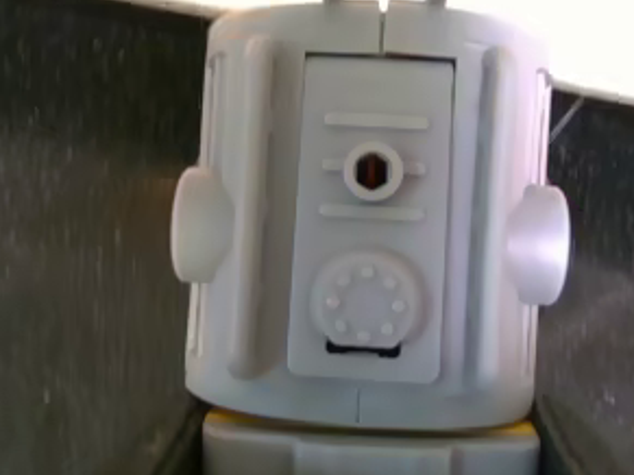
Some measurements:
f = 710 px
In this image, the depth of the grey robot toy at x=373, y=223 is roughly 77 millimeters.
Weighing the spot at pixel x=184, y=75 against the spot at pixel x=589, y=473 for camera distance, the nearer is the spot at pixel x=589, y=473.
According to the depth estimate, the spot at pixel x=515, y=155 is 78 millimeters from the camera.
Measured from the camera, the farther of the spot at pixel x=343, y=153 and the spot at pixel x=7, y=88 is the spot at pixel x=7, y=88.
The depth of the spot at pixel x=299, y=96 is 80 millimeters.
